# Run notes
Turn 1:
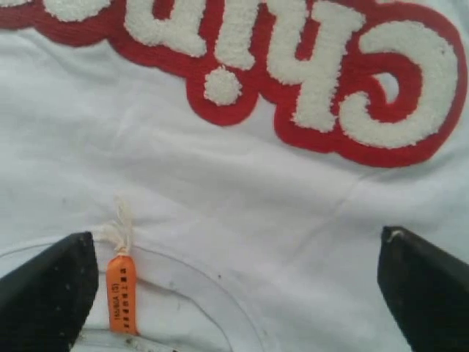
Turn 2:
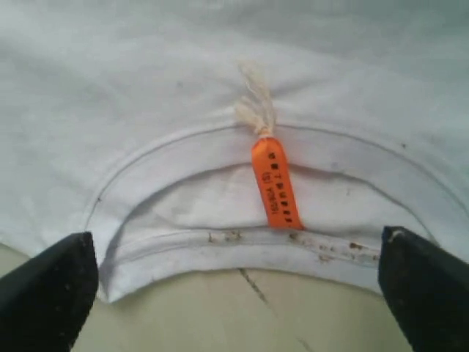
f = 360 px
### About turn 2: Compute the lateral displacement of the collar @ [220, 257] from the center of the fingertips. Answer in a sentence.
Centering the tool tip on the collar @ [220, 257] calls for a sideways translation of 0.008 m left.

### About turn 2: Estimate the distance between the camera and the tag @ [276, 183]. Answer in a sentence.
From the lens, the tag @ [276, 183] is about 0.144 m away.

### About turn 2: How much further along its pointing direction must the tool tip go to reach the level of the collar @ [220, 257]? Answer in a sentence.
Along the gripper's pointing direction, the collar @ [220, 257] lies ahead of the fingertips by 0.049 m.

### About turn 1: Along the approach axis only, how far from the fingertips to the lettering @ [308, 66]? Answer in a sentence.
For the fingertips to be even with the lettering @ [308, 66], the arm must advance 0.093 m.

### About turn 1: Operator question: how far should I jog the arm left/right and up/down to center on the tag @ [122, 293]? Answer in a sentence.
To face the tag @ [122, 293] head-on, the hand should translate 0.057 m left and 0.056 m down.

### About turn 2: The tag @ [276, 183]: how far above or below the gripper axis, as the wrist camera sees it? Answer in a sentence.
Measured in the wrist cam image, the tag @ [276, 183]'s vertical distance from the end effector's aim line is 0.012 m up.

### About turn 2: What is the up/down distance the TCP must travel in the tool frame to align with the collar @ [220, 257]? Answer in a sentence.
Aligning the fingers with the collar @ [220, 257], as seen in the wrist camera, takes a vertical move of 0.036 m down.

